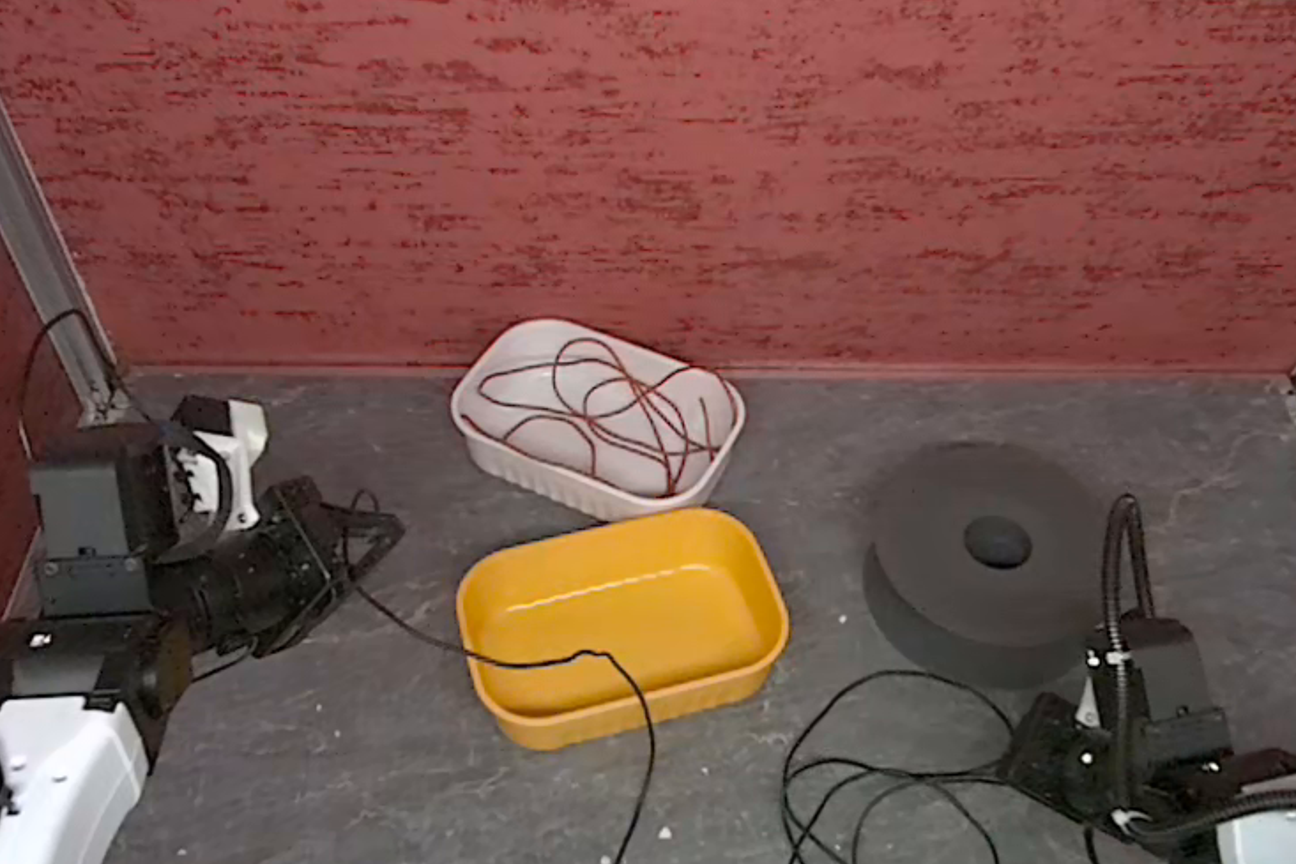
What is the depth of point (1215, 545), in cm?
112.2
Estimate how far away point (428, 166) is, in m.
1.086
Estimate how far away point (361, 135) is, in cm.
106.3
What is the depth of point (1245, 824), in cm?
63.5
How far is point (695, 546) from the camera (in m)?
1.062
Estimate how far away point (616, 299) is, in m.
1.198
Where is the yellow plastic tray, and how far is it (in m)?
(690, 608), 1.068 m
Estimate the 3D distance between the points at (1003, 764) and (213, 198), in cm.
80.5
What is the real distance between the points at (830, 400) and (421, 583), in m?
0.427
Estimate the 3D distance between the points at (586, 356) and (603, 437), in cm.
7.7
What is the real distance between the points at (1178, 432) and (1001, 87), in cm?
39.3
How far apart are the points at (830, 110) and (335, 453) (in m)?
0.540
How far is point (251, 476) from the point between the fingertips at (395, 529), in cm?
10.5
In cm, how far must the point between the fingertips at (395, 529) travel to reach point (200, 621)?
16.1
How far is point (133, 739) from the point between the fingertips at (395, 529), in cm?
26.4
